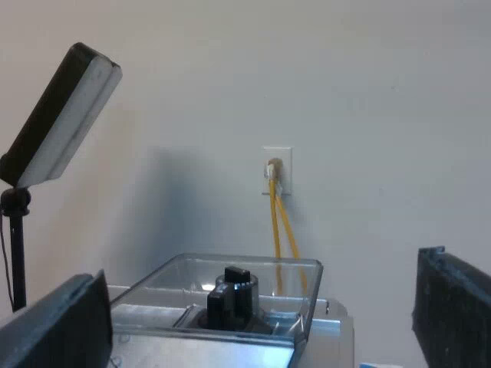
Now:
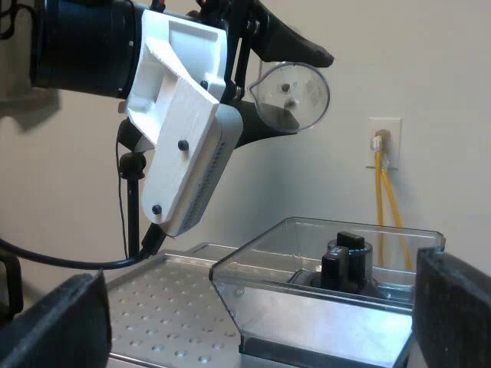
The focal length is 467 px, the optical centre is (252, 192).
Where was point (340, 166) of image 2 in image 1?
[237, 194]
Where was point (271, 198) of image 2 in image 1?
[171, 228]
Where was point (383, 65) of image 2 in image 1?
[271, 97]
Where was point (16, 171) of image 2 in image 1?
out of view
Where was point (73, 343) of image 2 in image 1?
on the gripper
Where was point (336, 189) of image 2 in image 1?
[234, 216]
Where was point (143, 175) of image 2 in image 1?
[27, 212]
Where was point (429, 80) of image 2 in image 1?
[313, 111]
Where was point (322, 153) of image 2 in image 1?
[219, 181]
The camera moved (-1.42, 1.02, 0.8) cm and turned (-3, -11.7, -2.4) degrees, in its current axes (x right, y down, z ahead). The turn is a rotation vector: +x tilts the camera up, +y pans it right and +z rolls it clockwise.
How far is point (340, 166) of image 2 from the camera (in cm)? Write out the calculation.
Match in image 1: (237, 194)
Lens distortion: small
With the camera's turn undone = (237, 194) rotated by (3, 11.7, 2.4) degrees = (334, 171)
Shift in x = 334 - 340 = -6 px, too small to triangulate
Estimated depth ≈ 117.6 cm
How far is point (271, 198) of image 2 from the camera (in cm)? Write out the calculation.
Match in image 1: (171, 228)
Lens distortion: small
With the camera's turn undone = (171, 228) rotated by (3, 11.7, 2.4) degrees = (266, 202)
Shift in x = 266 - 271 = -5 px, too small to triangulate
Estimated depth ≈ 128.0 cm
